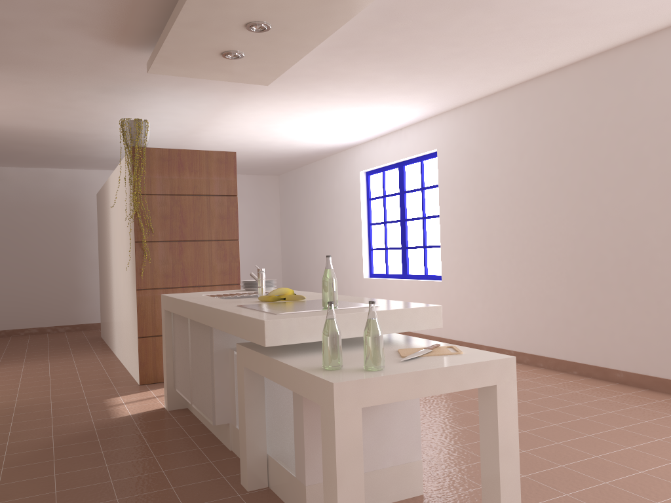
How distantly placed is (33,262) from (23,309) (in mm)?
702

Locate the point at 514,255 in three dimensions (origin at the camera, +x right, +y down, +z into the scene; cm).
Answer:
(163, 4, 529)

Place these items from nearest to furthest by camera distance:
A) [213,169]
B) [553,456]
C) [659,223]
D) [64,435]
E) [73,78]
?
[553,456], [64,435], [659,223], [73,78], [213,169]

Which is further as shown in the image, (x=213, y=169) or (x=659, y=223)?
(x=213, y=169)

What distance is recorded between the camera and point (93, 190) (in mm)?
9094

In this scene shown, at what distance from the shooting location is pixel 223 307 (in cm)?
283

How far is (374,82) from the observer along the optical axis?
4.96m

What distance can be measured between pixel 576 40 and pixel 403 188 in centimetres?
316

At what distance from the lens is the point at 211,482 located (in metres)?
2.70

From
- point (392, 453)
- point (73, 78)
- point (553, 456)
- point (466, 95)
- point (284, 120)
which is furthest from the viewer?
point (284, 120)

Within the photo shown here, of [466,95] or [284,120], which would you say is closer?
[466,95]

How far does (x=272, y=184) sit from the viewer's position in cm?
1044

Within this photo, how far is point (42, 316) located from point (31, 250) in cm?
101

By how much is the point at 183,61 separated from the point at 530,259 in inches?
129

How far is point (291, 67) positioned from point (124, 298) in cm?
279

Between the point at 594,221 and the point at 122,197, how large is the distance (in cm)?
415

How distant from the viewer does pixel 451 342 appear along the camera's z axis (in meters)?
6.13

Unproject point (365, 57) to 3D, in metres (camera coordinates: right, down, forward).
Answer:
(0.22, -1.45, 4.33)

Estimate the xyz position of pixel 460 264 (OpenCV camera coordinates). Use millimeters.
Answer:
(1290, 138, 5974)

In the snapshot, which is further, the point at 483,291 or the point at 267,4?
the point at 483,291

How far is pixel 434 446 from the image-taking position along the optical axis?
3086mm

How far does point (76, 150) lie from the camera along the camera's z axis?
7494 millimetres

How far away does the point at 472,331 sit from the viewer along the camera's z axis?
5.84 m
